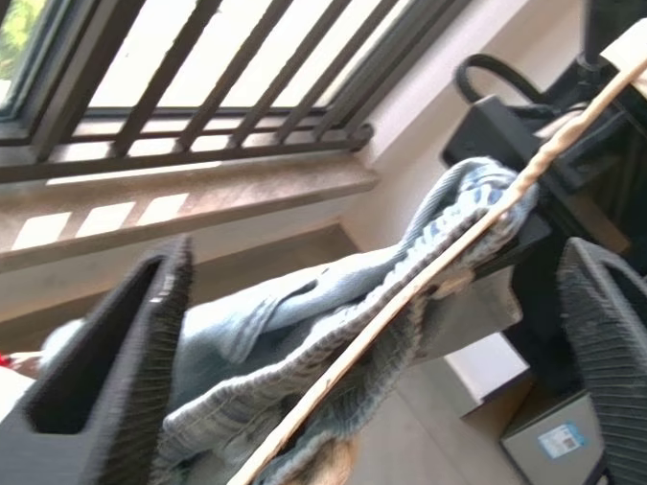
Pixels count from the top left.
The spot at pixel (438, 374) sits 1.64 meters from the camera.
The spot at pixel (414, 177) sits 1.48 meters from the camera.
The spot at pixel (16, 271) sits 0.83 meters from the camera.
The spot at pixel (415, 176) sits 1.48 meters from the camera.
